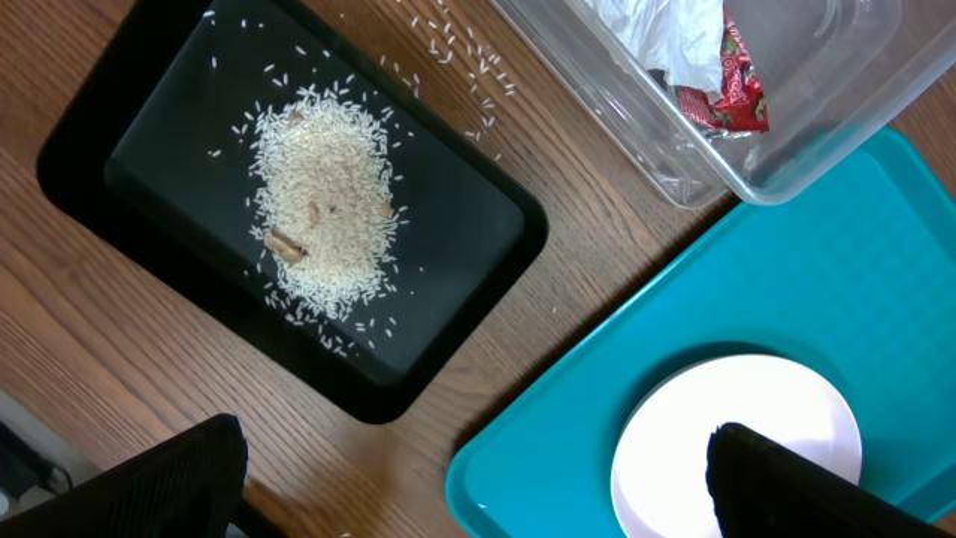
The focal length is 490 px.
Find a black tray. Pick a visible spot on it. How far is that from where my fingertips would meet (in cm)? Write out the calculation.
Where the fingertips would meet: at (476, 442), depth ≈ 9.5 cm
Black tray: at (130, 174), depth ≈ 32.4 cm
Ahead = object depth − fingertip depth = 32.4 − 9.5 = 22.9 cm
Right of the fingertips ≈ -23.5 cm
Down from the fingertips ≈ -9.9 cm
Distance = √(ahead² + right² + down²) = √(22.9² + (-23.5)² + (-9.9)²) = 34.3 cm
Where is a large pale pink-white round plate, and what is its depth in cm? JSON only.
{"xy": [758, 390], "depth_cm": 35.6}
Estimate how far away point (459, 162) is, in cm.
33.0
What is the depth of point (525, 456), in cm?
37.1
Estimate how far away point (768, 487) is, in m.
0.076
